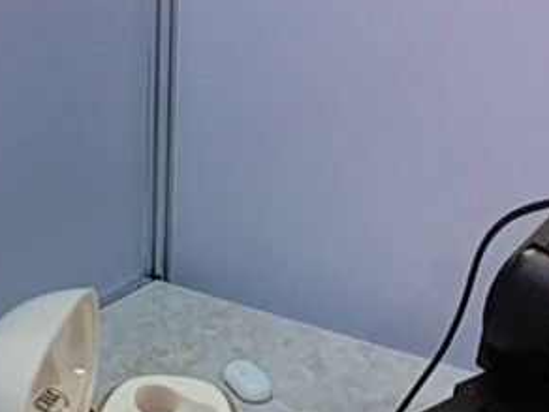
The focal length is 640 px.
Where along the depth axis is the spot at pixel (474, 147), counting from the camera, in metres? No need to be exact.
approx. 0.79 metres
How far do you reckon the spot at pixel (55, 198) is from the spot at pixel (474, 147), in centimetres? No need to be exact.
approx. 54 centimetres
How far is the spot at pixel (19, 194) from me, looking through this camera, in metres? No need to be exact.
approx. 0.73 metres
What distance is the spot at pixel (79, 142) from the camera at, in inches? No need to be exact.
approx. 32 inches
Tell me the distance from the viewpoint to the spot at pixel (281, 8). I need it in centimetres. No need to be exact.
approx. 85 centimetres
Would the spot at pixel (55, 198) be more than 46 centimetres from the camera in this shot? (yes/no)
yes
